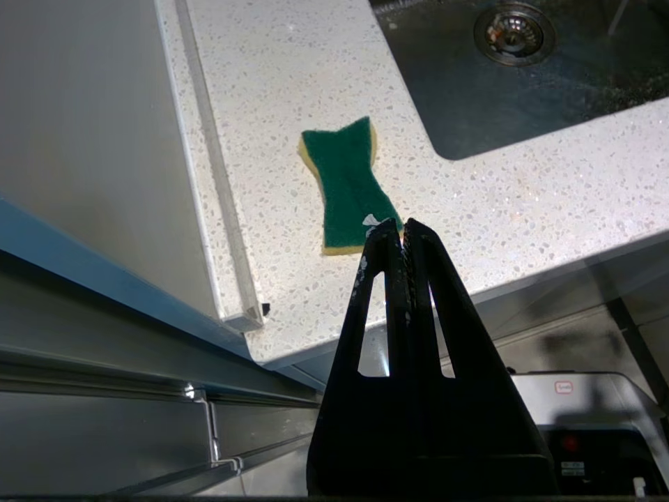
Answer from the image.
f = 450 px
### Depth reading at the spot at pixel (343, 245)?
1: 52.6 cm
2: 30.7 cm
2: 30.7 cm

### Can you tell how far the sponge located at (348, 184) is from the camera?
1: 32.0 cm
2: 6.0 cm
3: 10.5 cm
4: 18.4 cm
1: 32.0 cm

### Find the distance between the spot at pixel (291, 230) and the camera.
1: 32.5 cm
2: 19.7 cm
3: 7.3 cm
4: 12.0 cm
1: 32.5 cm

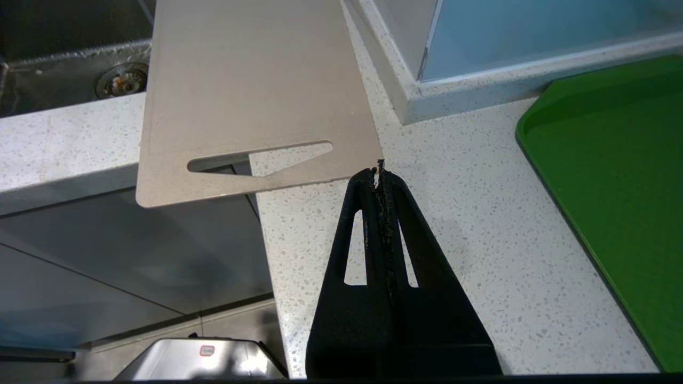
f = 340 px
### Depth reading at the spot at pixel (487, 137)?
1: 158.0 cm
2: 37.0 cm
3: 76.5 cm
2: 37.0 cm

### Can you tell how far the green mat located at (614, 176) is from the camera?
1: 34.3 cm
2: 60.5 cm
1: 34.3 cm

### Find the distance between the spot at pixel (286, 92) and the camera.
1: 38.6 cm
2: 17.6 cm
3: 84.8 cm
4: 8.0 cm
1: 38.6 cm

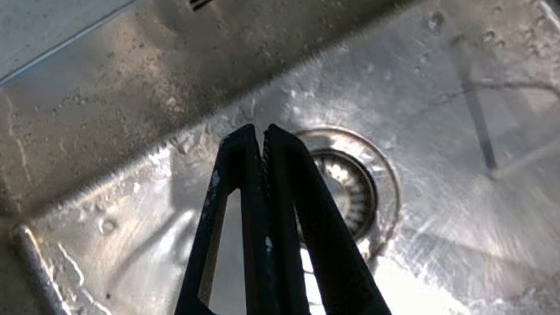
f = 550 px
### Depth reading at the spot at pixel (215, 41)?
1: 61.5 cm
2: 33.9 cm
2: 33.9 cm

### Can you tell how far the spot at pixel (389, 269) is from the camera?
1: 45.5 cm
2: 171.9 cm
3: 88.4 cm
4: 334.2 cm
1: 45.5 cm

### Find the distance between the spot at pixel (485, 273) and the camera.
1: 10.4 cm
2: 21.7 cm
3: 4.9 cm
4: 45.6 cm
4: 45.6 cm

